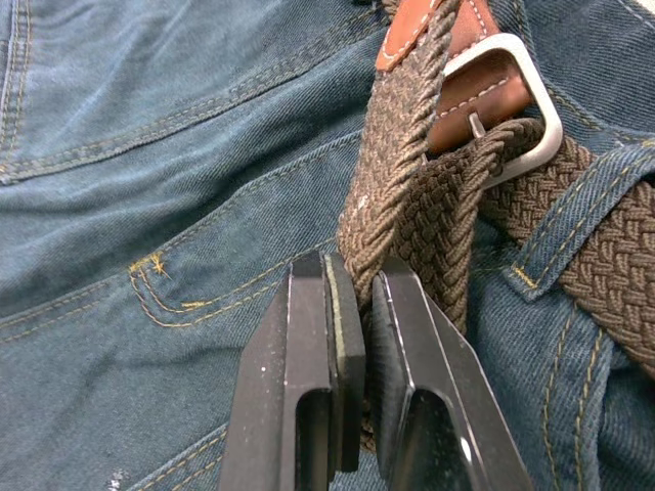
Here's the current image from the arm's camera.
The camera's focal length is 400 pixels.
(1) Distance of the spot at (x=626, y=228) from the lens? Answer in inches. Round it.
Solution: About 4 in.
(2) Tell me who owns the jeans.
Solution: I can't tell from the photo who owns them.
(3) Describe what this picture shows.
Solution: A gripper with dark jaws is holding part of a brown braided belt with a metal buckle, which is threaded through a pair of blue jeans.
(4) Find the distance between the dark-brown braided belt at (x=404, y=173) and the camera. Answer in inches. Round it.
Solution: About 3 in.
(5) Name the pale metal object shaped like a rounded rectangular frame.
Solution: A belt buckle.
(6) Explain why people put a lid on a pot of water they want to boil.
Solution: The lid traps heat and steam, so the water boils faster.
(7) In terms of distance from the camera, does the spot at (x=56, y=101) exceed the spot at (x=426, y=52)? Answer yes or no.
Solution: Yes.
